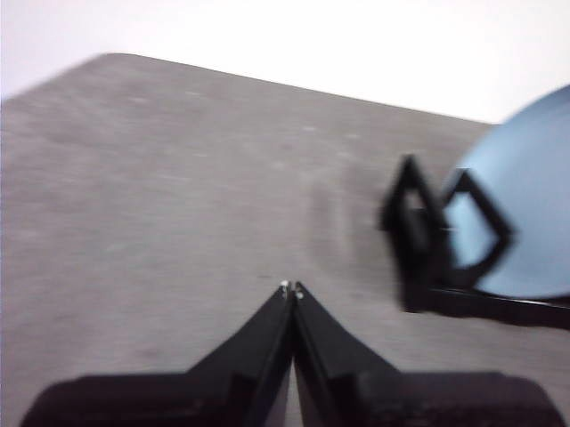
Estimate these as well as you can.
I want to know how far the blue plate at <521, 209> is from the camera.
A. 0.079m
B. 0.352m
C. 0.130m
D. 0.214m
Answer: B
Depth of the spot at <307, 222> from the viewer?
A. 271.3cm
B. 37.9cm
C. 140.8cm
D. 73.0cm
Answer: B
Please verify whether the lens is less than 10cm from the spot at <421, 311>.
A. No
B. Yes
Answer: A
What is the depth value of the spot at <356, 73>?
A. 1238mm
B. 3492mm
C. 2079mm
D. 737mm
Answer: D
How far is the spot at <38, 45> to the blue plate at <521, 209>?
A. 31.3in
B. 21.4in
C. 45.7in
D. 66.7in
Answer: A
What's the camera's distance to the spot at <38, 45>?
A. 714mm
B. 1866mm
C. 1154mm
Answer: A
